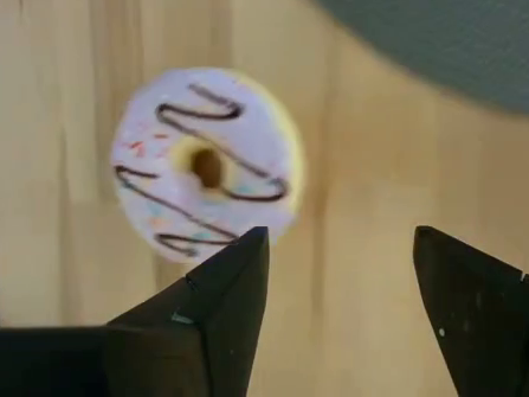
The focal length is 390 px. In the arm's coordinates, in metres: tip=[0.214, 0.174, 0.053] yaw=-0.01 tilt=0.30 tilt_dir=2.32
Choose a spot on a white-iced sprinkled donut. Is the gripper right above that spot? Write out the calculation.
White-iced sprinkled donut: at (208, 167)
Where the gripper would land: (367, 201)
Gap right in the picture ~ -0.073 m
Gap up in the picture ~ 0.014 m
Picture right, in the arm's axes = (cos(yaw), sin(yaw)) = (cos(-0.01), sin(-0.01)) = (1.000, -0.010)
Picture up, in the arm's axes = (-sin(yaw), cos(yaw)) = (0.010, 1.000)
Move = gap right * picture right + gap up * picture up = -0.073 * (1.000, -0.010) + 0.014 * (0.010, 1.000) = (-0.073, 0.015) m
Target = tip + move = (0.214, 0.174) + (-0.073, 0.015) = (0.141, 0.189) m
Distance to move = sqrt((-0.073)**2 + 0.015**2) = 0.075 m
Lined up (within 0.02 m)? 0.075 >= 0.02, so no
